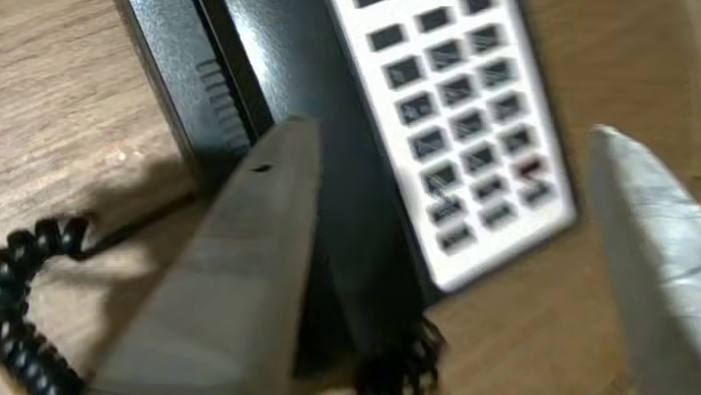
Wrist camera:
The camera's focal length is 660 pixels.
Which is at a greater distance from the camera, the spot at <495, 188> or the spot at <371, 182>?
The spot at <495, 188>.
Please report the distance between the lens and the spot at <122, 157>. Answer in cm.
26.5 centimetres.
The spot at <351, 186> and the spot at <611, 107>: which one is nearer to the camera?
The spot at <351, 186>.
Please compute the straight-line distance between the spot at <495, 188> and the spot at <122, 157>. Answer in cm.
15.2 centimetres.
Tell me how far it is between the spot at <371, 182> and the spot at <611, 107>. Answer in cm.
18.5 centimetres.
